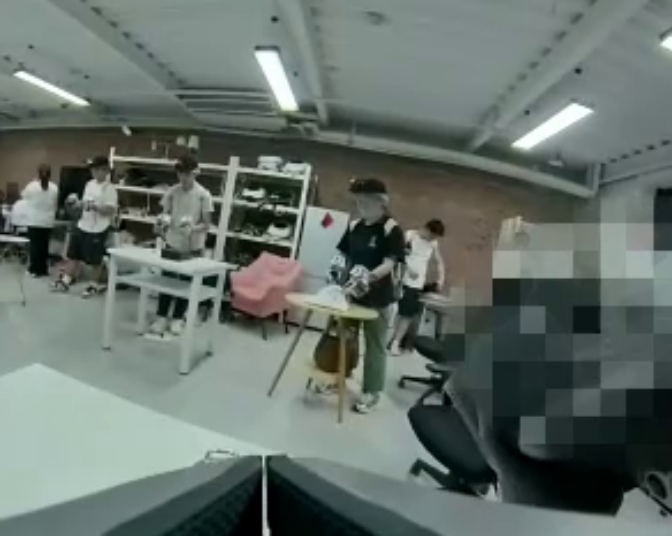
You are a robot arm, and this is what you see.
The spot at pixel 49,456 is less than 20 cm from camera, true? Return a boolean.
false
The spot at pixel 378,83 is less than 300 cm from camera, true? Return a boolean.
false
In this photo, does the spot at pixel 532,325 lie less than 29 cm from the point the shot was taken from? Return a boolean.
true
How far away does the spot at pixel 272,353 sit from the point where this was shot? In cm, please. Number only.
307
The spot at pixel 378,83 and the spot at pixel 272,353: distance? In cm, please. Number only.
299
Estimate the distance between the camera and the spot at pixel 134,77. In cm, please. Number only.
364
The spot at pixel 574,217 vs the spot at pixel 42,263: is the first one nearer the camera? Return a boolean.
false
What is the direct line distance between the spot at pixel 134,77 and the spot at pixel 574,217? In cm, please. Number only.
611
